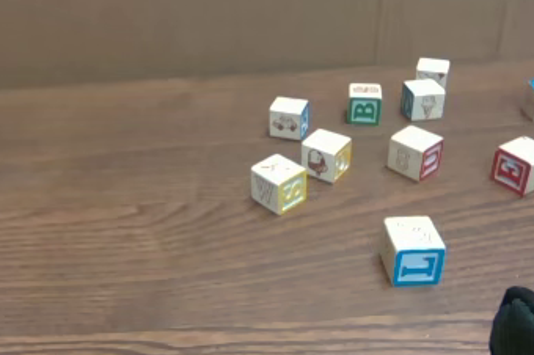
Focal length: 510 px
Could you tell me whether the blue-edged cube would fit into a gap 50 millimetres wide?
yes
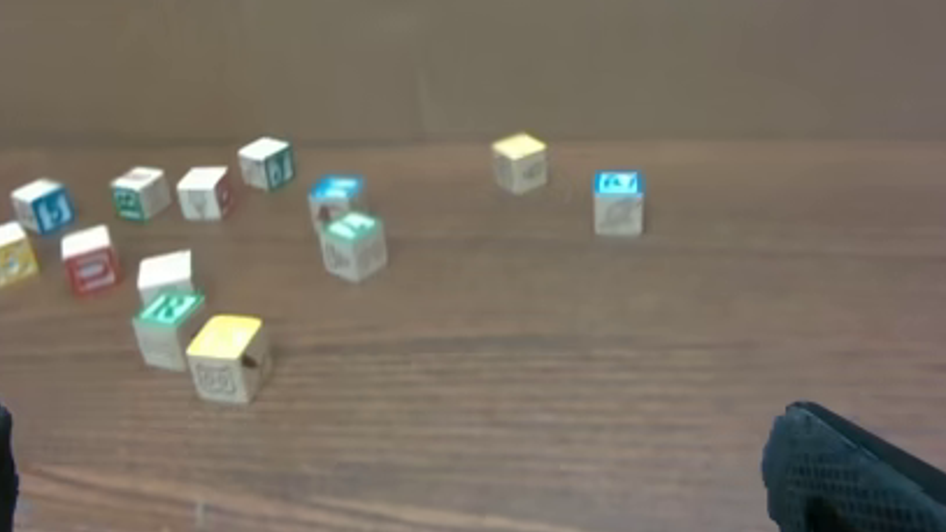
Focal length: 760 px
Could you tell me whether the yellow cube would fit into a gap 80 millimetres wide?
yes
